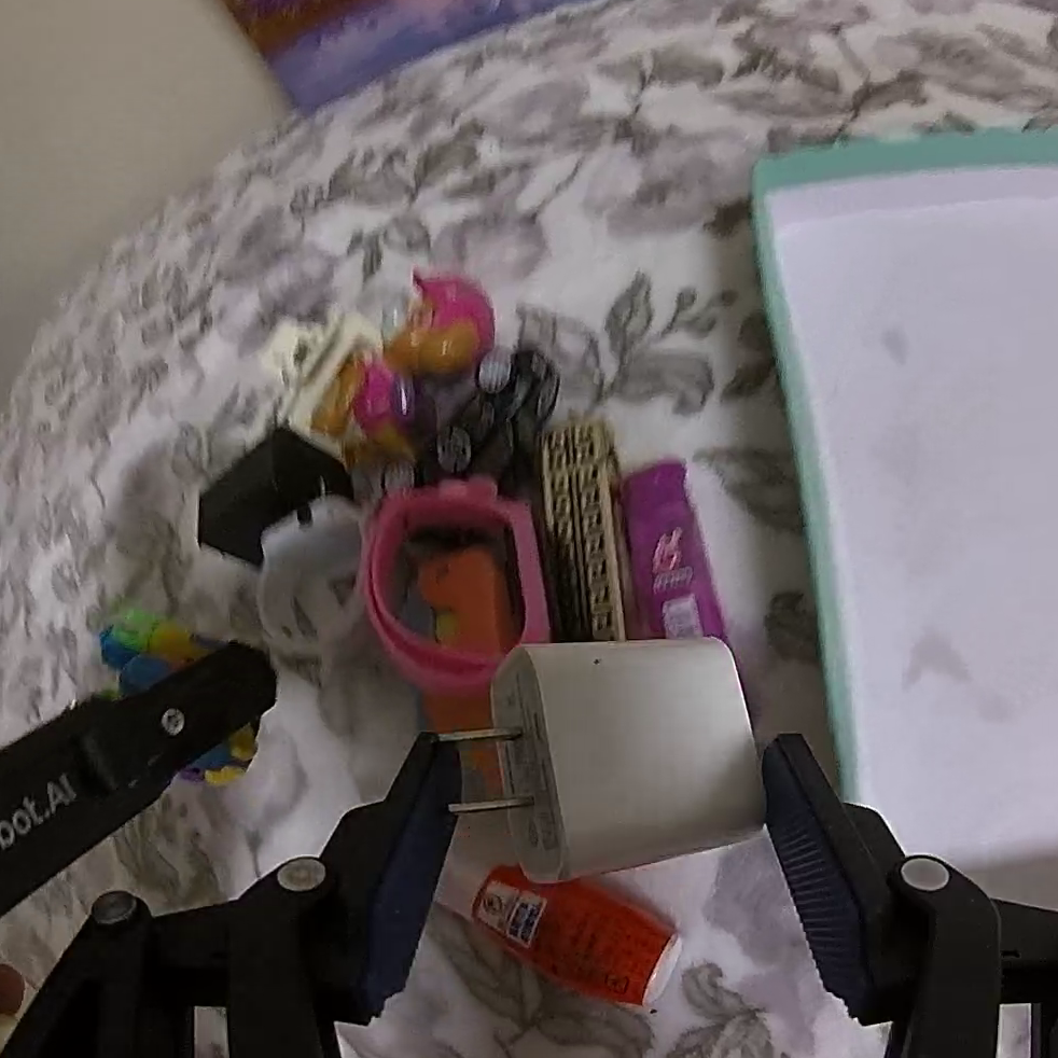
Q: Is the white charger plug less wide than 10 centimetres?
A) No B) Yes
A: B
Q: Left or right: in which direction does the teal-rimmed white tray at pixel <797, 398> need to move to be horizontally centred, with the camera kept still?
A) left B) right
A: A
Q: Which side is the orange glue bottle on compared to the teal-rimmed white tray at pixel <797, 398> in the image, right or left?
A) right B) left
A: B
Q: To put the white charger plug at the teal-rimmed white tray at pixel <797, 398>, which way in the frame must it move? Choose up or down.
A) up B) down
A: A
